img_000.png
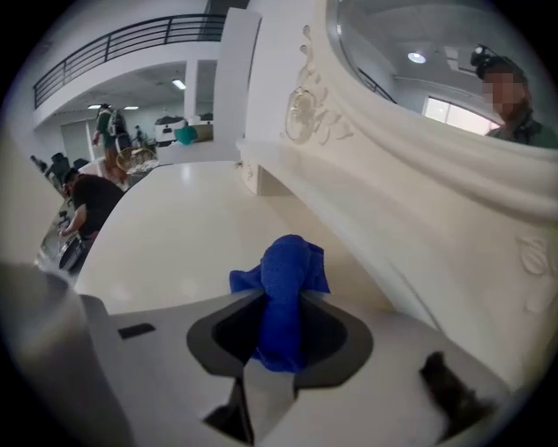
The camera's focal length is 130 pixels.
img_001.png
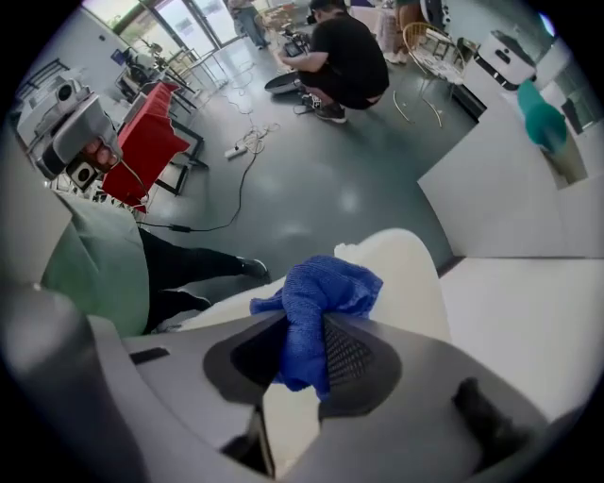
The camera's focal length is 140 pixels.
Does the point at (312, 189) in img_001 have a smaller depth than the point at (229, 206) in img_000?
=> no
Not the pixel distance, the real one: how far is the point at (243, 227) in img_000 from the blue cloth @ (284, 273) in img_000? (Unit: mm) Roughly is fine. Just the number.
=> 115
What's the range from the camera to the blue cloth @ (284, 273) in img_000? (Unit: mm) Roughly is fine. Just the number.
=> 98
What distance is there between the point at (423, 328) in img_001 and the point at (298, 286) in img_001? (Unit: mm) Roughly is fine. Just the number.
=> 131
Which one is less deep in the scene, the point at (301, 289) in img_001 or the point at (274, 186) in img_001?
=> point at (301, 289) in img_001
